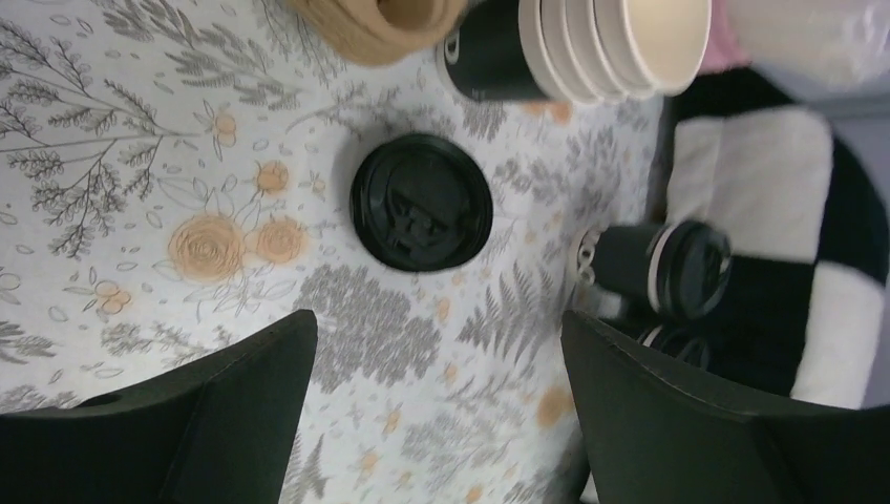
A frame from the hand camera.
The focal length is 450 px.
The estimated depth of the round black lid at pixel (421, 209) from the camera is 30.3 centimetres.
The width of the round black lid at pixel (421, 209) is 9.7 centimetres.
